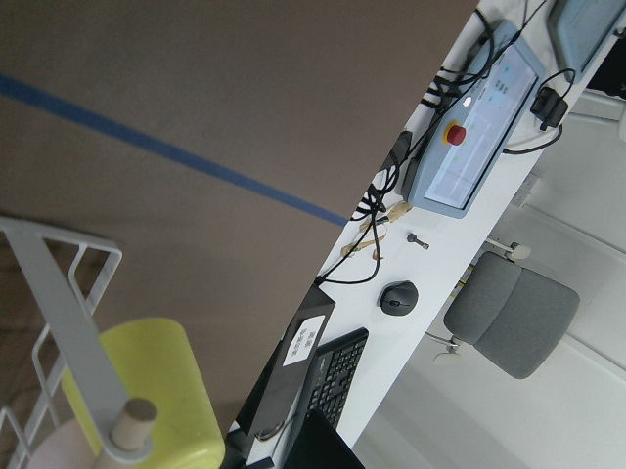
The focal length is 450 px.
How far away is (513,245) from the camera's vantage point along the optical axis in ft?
6.048

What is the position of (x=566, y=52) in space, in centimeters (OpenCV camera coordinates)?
(45.0, -32.3, 80.4)

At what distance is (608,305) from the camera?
6.474 ft

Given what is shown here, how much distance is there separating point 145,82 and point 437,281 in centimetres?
86.1

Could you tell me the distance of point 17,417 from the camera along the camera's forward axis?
1.119 ft

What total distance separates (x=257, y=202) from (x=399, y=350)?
79.3 centimetres

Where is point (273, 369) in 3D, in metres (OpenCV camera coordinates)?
(-0.057, 0.190, 0.627)

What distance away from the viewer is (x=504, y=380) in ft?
7.143

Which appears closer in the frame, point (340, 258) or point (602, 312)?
point (340, 258)

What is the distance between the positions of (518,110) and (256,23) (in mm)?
636

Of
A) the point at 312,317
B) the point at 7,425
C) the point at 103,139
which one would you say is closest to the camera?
the point at 103,139

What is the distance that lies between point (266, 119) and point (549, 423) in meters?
2.223

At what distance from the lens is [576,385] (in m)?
1.994

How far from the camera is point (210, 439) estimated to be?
9.38 inches

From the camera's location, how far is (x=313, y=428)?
60.9 centimetres

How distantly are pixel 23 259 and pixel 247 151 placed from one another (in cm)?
17.7

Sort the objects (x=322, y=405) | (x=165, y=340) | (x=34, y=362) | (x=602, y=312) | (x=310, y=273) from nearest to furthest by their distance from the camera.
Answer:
(x=165, y=340)
(x=34, y=362)
(x=310, y=273)
(x=322, y=405)
(x=602, y=312)

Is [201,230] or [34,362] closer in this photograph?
[34,362]

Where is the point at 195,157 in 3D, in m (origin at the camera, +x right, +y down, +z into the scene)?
(-0.088, -0.056, 0.336)

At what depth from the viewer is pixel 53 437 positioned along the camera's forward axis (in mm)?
267

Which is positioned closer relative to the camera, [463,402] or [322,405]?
[322,405]

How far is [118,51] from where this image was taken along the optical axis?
26.5cm

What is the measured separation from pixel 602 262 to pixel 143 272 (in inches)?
85.71
